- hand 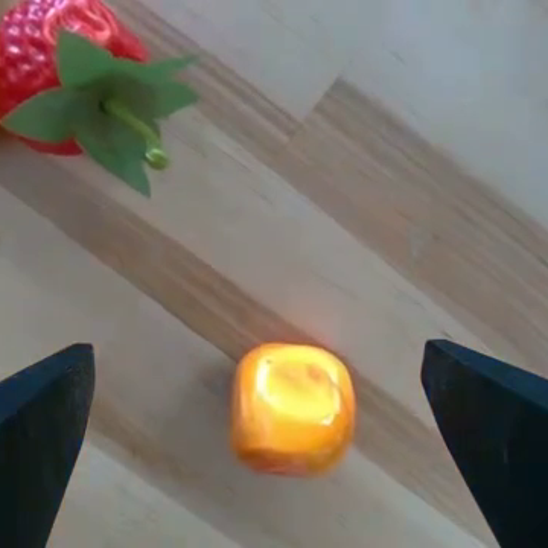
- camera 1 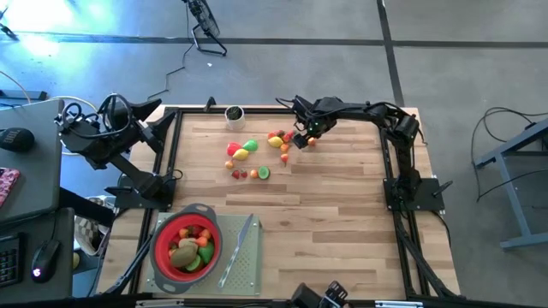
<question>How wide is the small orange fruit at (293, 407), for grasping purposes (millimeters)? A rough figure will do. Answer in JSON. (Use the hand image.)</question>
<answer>{"result_mm": 27}</answer>
